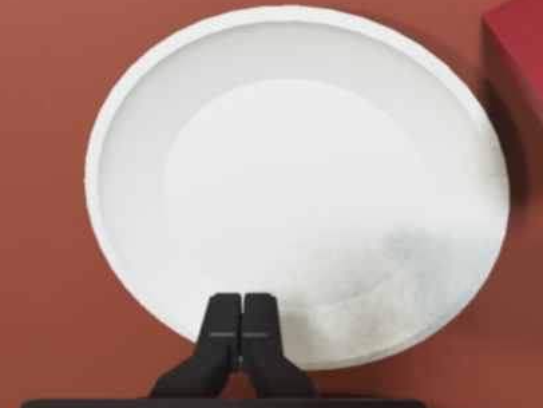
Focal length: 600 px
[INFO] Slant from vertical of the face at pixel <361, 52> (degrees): 67
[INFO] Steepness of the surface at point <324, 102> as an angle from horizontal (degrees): 0
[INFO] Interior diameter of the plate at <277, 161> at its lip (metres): 0.149
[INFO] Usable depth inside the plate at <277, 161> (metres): 0.010
